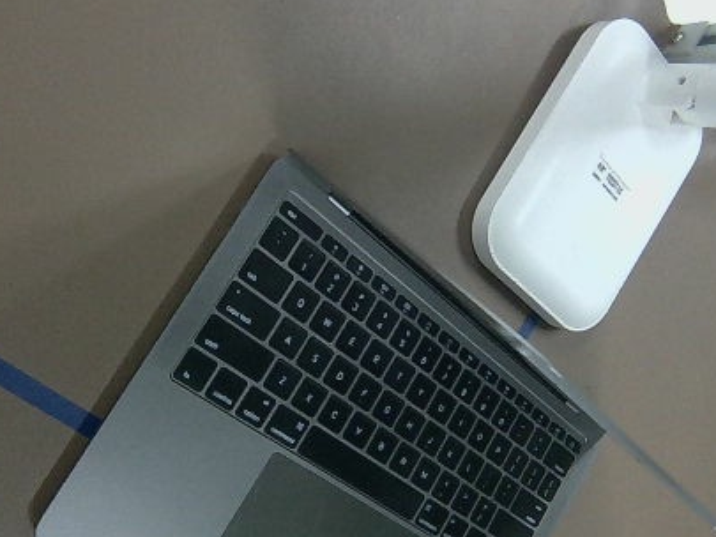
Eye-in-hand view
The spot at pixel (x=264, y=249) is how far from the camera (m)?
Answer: 0.401
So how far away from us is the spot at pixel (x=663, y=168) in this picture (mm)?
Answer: 527
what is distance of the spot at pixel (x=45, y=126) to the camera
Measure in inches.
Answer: 13.5
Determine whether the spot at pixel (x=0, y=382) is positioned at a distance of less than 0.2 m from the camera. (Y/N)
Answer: N
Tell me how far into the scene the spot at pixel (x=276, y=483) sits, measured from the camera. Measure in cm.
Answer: 41.9
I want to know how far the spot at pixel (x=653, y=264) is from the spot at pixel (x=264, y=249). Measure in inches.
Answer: 11.7
